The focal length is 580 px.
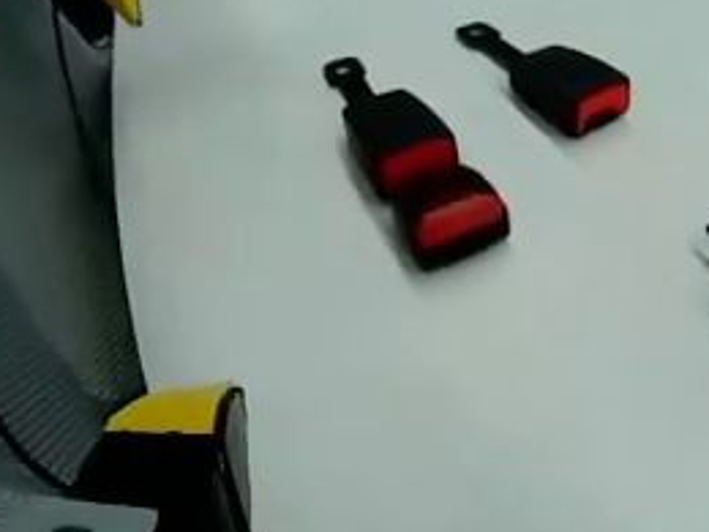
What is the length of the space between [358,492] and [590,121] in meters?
0.272

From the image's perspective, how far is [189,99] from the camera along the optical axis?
1.514ft

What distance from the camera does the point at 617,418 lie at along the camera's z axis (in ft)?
0.771

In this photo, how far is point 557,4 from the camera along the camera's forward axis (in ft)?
1.612

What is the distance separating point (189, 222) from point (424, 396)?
0.191 m

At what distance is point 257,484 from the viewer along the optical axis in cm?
24.8

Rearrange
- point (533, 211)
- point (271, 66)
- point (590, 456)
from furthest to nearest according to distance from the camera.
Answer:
point (271, 66)
point (533, 211)
point (590, 456)

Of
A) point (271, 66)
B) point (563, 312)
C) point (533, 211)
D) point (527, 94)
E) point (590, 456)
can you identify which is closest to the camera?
point (590, 456)

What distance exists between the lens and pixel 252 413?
27.2cm

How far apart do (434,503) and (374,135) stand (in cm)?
20.9

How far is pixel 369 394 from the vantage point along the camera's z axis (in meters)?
0.270

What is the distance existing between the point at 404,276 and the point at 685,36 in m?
0.363

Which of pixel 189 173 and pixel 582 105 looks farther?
pixel 189 173

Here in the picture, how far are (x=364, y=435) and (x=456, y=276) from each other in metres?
0.100

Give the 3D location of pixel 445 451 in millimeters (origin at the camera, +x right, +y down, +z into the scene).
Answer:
(35, 82, 244)

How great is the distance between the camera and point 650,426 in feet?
0.749

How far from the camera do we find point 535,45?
1.451ft

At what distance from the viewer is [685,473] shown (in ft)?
0.688

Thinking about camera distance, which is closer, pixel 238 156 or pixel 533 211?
pixel 533 211

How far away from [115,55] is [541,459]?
52.9 cm

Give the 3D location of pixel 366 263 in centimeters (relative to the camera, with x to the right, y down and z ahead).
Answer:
(0.7, -0.2, 32.1)

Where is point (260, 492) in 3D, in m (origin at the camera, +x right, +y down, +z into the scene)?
(-0.048, 0.101, 0.246)

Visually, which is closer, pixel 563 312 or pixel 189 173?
pixel 563 312
